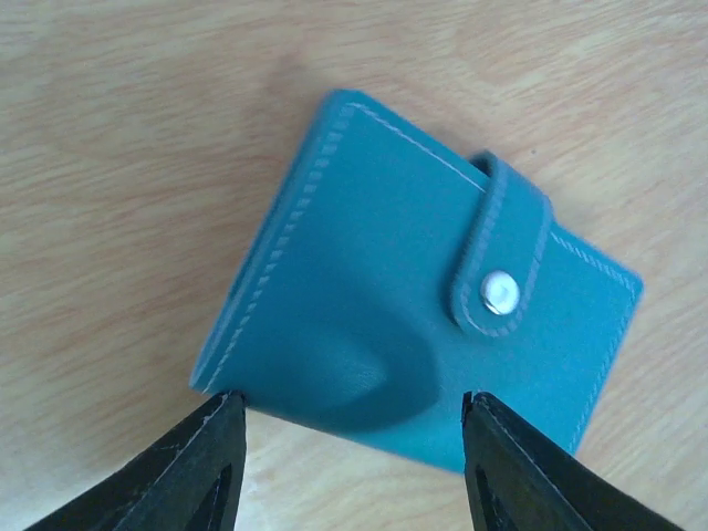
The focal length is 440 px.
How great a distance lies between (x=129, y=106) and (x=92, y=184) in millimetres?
19

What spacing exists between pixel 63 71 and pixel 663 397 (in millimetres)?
221

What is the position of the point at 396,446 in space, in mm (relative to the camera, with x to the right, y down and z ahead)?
(11, 44, 103)

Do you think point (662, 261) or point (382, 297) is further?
point (662, 261)

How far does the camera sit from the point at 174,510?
63 millimetres

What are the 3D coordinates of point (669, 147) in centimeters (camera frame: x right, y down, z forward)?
(11.9, -4.3, 16.0)

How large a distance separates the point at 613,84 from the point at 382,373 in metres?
0.129

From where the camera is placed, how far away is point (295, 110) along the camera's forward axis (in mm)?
107

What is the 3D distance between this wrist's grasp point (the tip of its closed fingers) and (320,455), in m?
0.029

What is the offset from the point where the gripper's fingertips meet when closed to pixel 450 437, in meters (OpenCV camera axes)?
(0.024, 0.009, 0.011)

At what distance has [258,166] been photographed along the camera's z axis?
10.4 centimetres

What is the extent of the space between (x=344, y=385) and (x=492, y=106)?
0.091 metres

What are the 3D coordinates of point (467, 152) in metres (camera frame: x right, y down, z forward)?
(0.034, -0.032, 0.126)

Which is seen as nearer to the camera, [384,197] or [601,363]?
[384,197]

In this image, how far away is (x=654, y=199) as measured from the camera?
15.9 centimetres

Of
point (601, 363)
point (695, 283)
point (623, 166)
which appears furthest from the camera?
point (695, 283)

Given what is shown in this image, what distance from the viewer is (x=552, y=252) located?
10.8 centimetres

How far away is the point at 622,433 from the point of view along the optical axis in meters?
0.163

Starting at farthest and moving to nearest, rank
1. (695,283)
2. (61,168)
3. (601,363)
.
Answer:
(695,283), (601,363), (61,168)

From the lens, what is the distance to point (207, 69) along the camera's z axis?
0.098 meters

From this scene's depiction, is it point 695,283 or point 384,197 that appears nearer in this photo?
point 384,197

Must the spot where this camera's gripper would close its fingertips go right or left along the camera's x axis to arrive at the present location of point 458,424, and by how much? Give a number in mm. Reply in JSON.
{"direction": "right", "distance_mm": 26}

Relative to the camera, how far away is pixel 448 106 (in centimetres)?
12.3

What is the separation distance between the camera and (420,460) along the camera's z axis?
0.106 meters

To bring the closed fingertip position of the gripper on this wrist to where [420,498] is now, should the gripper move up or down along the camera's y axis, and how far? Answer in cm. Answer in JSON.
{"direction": "down", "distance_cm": 3.7}

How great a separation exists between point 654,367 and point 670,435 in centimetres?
3.2

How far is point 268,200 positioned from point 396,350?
1.84 inches
